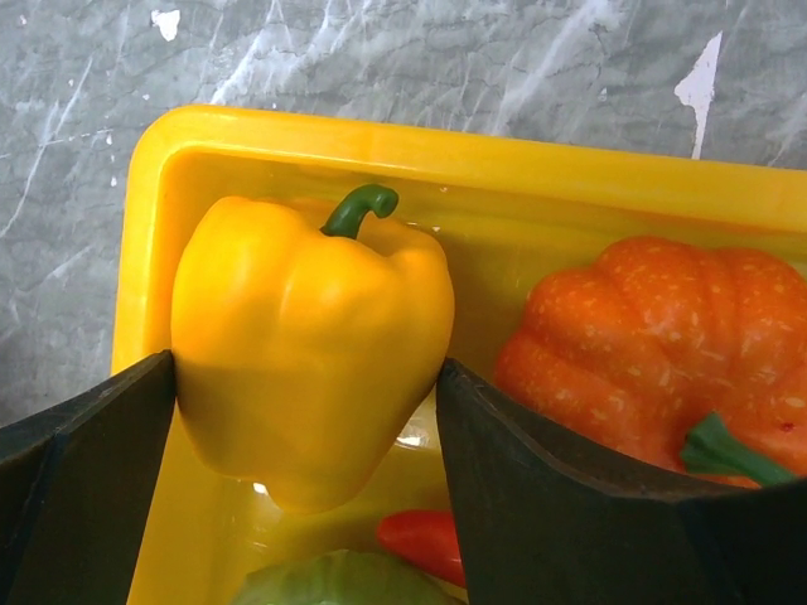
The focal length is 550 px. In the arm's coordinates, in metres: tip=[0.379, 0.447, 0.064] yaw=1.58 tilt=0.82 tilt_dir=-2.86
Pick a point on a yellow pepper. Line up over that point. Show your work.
Yellow pepper: at (315, 308)
Where the gripper would land: (302, 368)
Error right in the picture ~ 0.012 m
Error up in the picture ~ 0.019 m
Picture right, in the arm's axes = (cos(yaw), sin(yaw)) = (cos(1.58), sin(1.58)) = (-0.009, 1.000)
Picture up, in the arm's axes = (-sin(yaw), cos(yaw)) = (-1.000, -0.009)
Move = error right * picture right + error up * picture up = 0.012 * (-0.009, 1.000) + 0.019 * (-1.000, -0.009) = (-0.019, 0.012) m
Goal = tip + move = (0.379, 0.447) + (-0.019, 0.012) = (0.360, 0.459) m
Length of the move = sqrt((-0.019)**2 + 0.012**2) = 0.022 m
Lined up to begin with (within 0.02 m)? 0.022 >= 0.02, so no
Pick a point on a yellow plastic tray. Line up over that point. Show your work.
Yellow plastic tray: at (638, 194)
Where the gripper would land: (302, 368)
Error right in the picture ~ 0.078 m
Error up in the picture ~ 0.043 m
Picture right, in the arm's axes = (cos(yaw), sin(yaw)) = (cos(1.58), sin(1.58)) = (-0.009, 1.000)
Picture up, in the arm's axes = (-sin(yaw), cos(yaw)) = (-1.000, -0.009)
Move = error right * picture right + error up * picture up = 0.078 * (-0.009, 1.000) + 0.043 * (-1.000, -0.009) = (-0.044, 0.078) m
Goal = tip + move = (0.379, 0.447) + (-0.044, 0.078) = (0.335, 0.525) m
Length of the move = sqrt((-0.044)**2 + 0.078**2) = 0.090 m
Lined up to begin with (within 0.02 m)? 0.090 >= 0.02, so no
